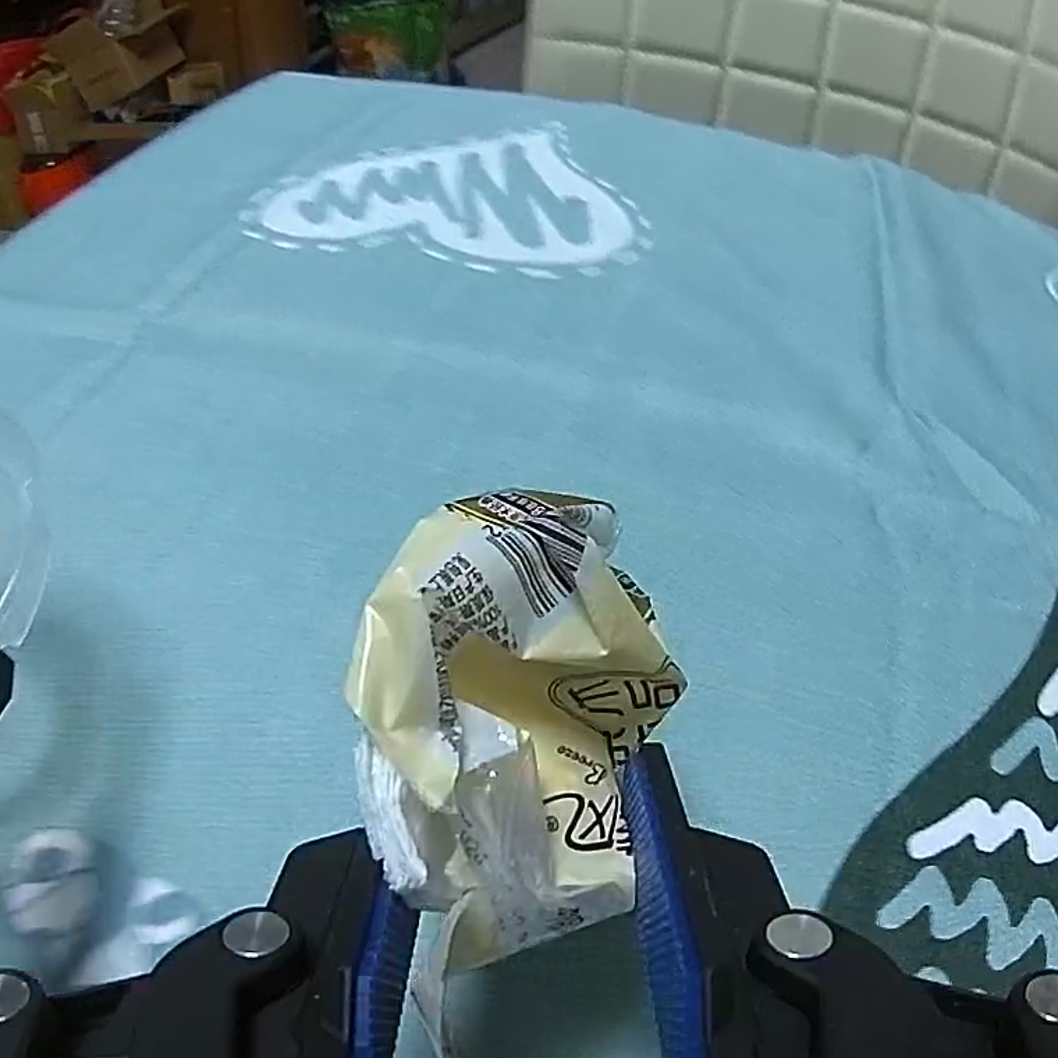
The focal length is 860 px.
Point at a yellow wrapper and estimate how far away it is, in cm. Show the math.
Location: (511, 674)
Endpoints: (433, 514), (589, 922)
Span in pixels = sqrt((589 - 433)**2 + (922 - 514)**2) = 437 px
Actual span ~ 5.3 cm
Distance from the camera = focal length * actual span / span in pixels = 860 * 5.3 / 437 = 10.4 cm
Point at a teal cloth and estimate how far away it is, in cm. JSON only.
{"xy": [859, 404], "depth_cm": 25.4}
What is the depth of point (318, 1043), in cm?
6.5
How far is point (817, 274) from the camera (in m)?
0.308
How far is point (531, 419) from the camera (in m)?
0.243
